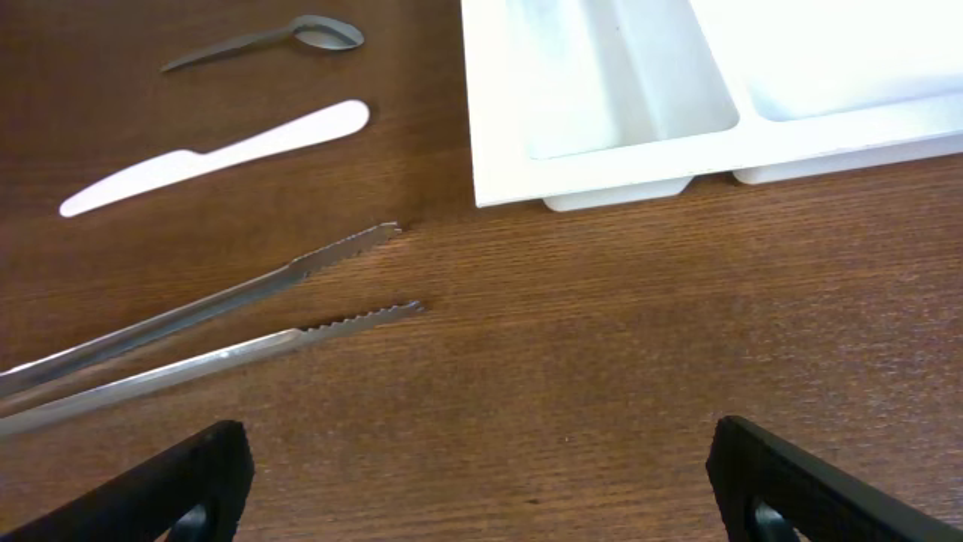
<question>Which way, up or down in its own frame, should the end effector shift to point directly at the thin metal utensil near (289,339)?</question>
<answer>down</answer>
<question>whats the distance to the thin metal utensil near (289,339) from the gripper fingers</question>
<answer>about 13 cm</answer>
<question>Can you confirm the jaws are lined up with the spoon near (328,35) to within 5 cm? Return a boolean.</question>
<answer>false</answer>
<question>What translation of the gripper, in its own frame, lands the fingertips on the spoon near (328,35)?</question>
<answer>left by 9 cm / up by 7 cm / forward by 25 cm</answer>
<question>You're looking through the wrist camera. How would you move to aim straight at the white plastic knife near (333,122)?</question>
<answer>left by 8 cm / up by 3 cm</answer>
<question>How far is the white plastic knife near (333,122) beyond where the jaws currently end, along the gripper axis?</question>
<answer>about 19 cm</answer>
